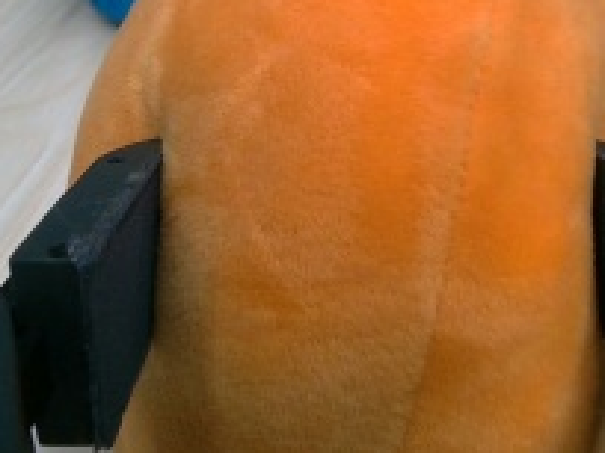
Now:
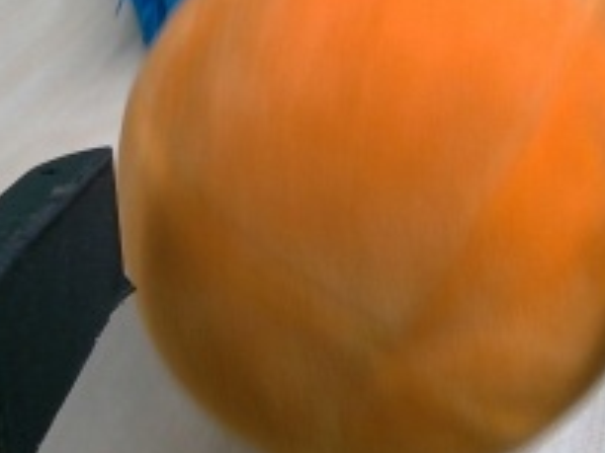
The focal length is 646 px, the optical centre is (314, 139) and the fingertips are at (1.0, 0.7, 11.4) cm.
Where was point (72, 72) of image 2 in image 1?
[20, 42]
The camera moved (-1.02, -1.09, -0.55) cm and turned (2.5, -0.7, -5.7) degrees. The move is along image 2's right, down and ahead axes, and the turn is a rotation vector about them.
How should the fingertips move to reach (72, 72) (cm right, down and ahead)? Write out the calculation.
In image 1: (20, 42)
Lens distortion: small
With the camera's turn undone = (20, 42) rotated by (-2.5, 0.7, 5.7) degrees = (41, 43)
Parallax in x = 41 - 72 = -31 px
Pixels from centre = 41 - 314 = -273 px
Depth = (focal length * move right - pixels from centre * move ahead) / parallax = (646 * (-1.02) - (-273) * (-0.55)) / (-31) = (-658.92 - 150.15) / (-31) = -809.07 / (-31) = 26.1 cm
Right of the camera = (x - centre x) * depth / focal length = (72 - 314) * 26.1 / 646 = -9.8 cm
Down from the camera = (y - centre y) * depth / focal length = (72 - 139) * 26.1 / 646 = -2.7 cm
From the fingertips = (right, down, depth) - fingertips = (-9.8, -2.7, 26.1) - (1.0, 0.7, 11.4) = (-10.8, -3.4, 14.7) cm
If I closed now, would that point be between the fingertips? no
